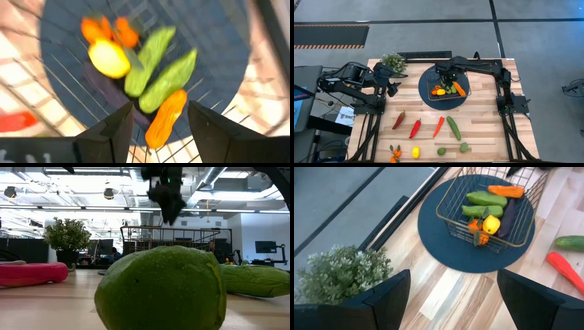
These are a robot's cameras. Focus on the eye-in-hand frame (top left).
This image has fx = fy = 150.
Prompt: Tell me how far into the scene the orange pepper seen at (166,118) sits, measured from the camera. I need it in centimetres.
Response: approximately 24.8 cm

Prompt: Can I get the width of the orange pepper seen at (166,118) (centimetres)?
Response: approximately 3.4 cm

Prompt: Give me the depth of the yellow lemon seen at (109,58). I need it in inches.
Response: approximately 8.5 in

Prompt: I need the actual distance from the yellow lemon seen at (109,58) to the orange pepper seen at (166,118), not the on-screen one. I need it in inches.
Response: approximately 5.3 in

